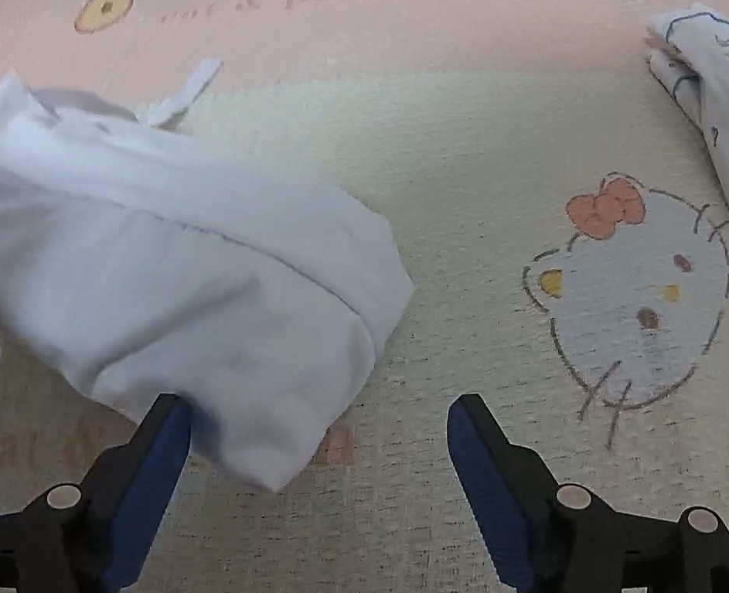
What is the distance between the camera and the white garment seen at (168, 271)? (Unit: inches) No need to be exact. 5 inches.
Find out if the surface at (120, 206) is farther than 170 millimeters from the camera No.
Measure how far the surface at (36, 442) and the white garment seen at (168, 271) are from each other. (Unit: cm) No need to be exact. 12 centimeters.
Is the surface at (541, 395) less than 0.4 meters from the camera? Yes.
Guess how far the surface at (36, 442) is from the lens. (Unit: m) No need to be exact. 0.16 meters.
